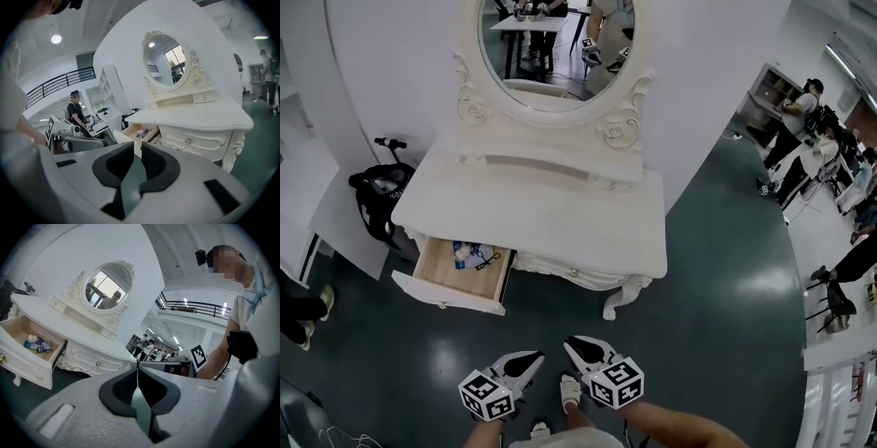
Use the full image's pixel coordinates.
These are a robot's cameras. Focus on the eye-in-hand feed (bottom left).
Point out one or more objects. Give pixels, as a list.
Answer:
- drawer (30, 348)

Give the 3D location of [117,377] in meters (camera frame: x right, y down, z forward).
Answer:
(-0.026, 0.052, 0.071)

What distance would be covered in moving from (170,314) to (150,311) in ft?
3.128

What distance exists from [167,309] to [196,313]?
54.15 inches

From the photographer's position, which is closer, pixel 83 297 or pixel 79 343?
pixel 79 343

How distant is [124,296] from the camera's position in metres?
0.726

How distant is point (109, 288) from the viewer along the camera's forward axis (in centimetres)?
61.1

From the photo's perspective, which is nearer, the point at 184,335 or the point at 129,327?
the point at 129,327

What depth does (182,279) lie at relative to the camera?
113.96 inches

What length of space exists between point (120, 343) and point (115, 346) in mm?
178

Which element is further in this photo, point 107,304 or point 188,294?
point 188,294

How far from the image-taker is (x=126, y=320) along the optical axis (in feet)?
2.690

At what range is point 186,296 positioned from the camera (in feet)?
11.820

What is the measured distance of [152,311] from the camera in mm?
2909

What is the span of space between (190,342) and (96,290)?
4.751 metres

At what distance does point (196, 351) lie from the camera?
13.7 centimetres

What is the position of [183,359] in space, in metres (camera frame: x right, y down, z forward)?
(0.116, 0.065, 0.149)

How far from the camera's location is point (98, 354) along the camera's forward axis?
343 millimetres
